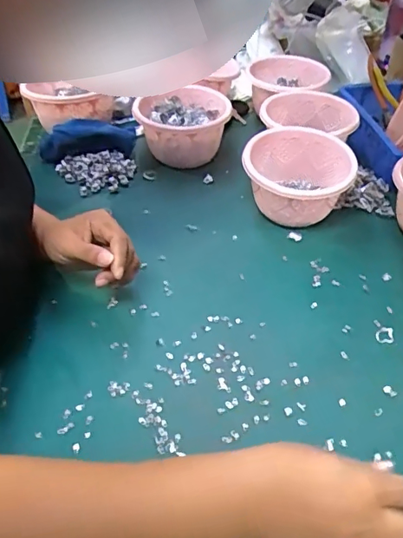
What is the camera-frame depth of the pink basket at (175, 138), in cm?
78.2
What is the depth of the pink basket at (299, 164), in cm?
67.9
